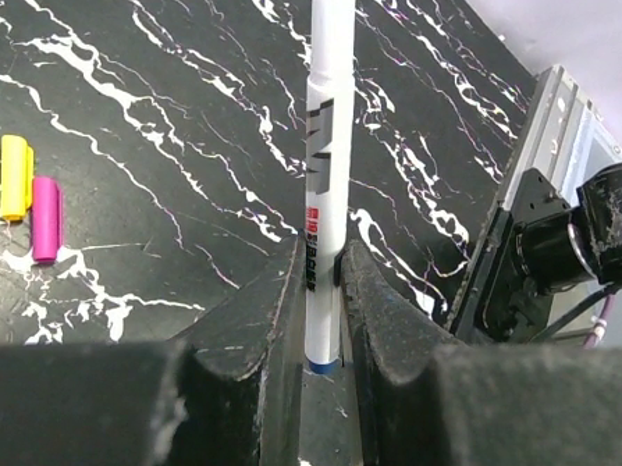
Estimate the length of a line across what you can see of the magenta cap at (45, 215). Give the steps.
Actual span ≈ 4.4 cm
Edge pixels: (45, 175), (45, 264)
Span in pixels = 264 - 175 = 89 px
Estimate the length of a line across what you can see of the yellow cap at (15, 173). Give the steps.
Actual span ≈ 4.3 cm
Edge pixels: (15, 135), (15, 221)
Span in pixels = 221 - 135 = 86 px
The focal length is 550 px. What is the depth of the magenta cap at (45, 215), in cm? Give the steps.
Depth = focal length * actual span / span in pixels = 550 * 4.4 / 89 = 27.2 cm
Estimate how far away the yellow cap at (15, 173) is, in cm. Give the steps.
Depth = focal length * actual span / span in pixels = 550 * 4.3 / 86 = 27.5 cm
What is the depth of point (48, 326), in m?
0.259
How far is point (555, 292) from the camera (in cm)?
48.3
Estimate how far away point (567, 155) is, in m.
0.605
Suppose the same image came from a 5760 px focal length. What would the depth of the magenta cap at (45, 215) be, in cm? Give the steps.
Depth = focal length * actual span / span in pixels = 5760 * 4.4 / 89 = 284.8 cm
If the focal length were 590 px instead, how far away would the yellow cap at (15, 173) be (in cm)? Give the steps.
Depth = focal length * actual span / span in pixels = 590 * 4.3 / 86 = 29.5 cm
